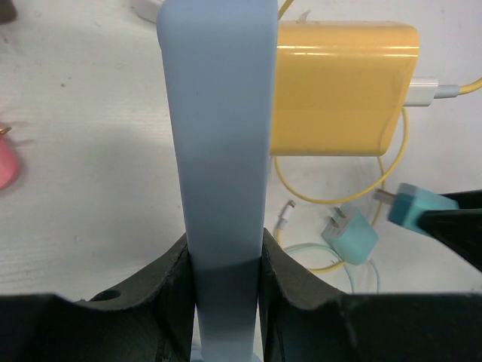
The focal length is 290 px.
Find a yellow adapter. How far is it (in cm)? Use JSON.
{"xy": [343, 73], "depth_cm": 8.8}
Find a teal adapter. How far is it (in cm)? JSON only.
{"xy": [349, 233], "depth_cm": 28.1}
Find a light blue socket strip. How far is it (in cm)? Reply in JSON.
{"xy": [218, 43], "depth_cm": 6.5}
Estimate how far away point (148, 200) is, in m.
0.22
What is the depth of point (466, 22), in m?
0.42
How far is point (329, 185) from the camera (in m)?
0.30
